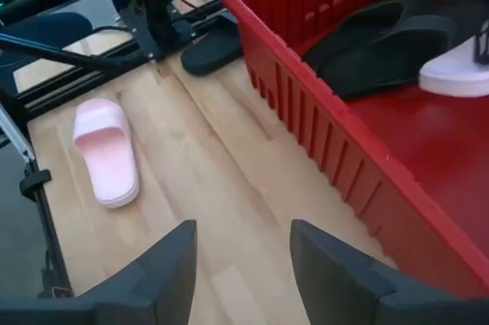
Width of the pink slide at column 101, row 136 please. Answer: 93 mm
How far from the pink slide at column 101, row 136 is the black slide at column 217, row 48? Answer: It comes to 307 mm.
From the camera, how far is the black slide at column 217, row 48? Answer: Depth: 674 mm.
